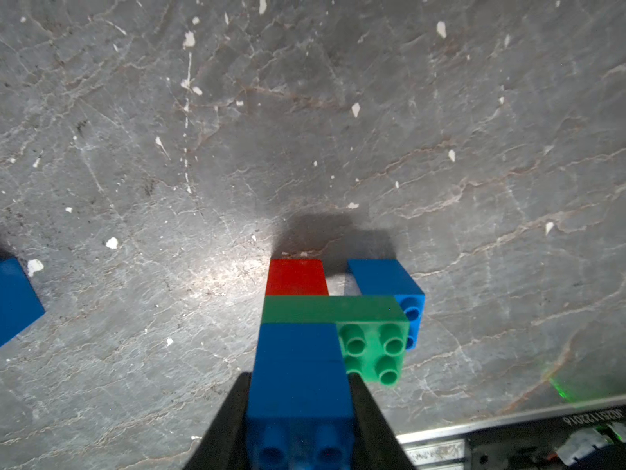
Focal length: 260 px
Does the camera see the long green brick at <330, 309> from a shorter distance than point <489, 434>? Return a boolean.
true
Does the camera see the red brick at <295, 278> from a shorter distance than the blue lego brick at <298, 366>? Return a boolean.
false
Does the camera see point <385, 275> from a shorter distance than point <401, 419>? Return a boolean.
true
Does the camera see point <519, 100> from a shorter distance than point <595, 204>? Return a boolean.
true
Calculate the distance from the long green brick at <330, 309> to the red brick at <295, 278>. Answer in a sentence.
It comes to 35 millimetres.
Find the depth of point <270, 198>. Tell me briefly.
Depth: 146 millimetres.
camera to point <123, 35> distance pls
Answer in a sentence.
It's 115 millimetres away.
